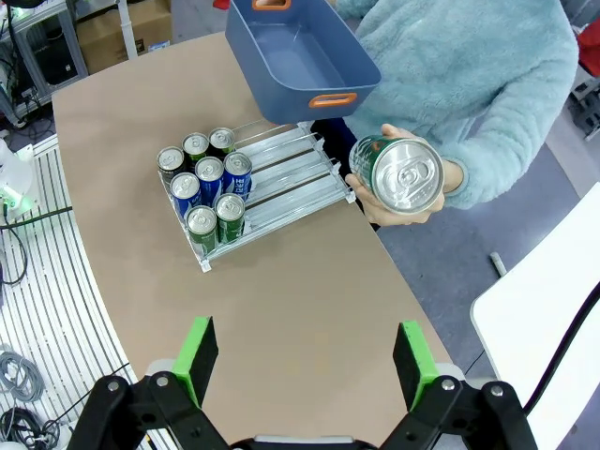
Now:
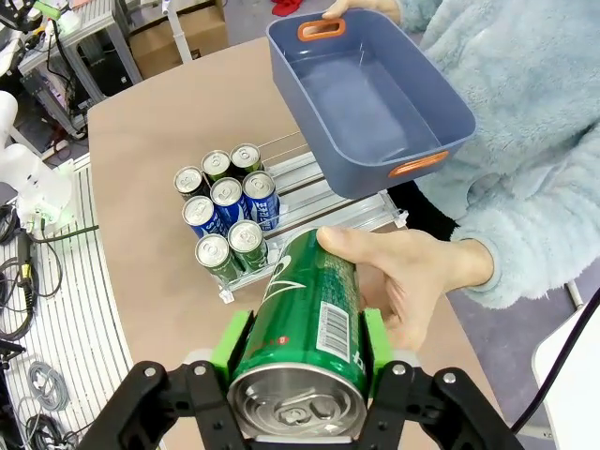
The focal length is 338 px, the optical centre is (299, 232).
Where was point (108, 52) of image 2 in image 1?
[51, 39]
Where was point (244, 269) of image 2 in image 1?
[220, 240]
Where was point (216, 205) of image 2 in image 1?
[200, 181]
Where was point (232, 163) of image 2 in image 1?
[210, 144]
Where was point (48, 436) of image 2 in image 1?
[25, 429]
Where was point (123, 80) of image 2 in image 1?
[67, 68]
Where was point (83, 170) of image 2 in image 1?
[43, 155]
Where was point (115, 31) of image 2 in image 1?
[66, 18]
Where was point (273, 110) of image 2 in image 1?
[234, 99]
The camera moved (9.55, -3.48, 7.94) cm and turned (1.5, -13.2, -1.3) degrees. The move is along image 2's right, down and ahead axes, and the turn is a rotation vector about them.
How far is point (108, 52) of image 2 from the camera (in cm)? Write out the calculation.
Same point in image 1: (51, 39)
Lens distortion: too large to triangulate
Depth by eye ≈ 183.6 cm
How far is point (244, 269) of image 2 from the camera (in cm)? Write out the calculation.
Same point in image 1: (220, 240)
Lens distortion: small
Corrected for the turn = (220, 240) rotated by (-1.5, 13.2, 1.3) degrees = (299, 248)
Disparity in x = 299 − 244 = 55 px
Pixels from centre = 299 − 299 = 0 px
Depth = (focal length × move right − pixels from centre × move ahead) / disparity = (338 × 9.55 − 0 × 7.94) / 55 = (3227.9 − 0) / 55 = 3227.9 / 55 = 58.7 cm
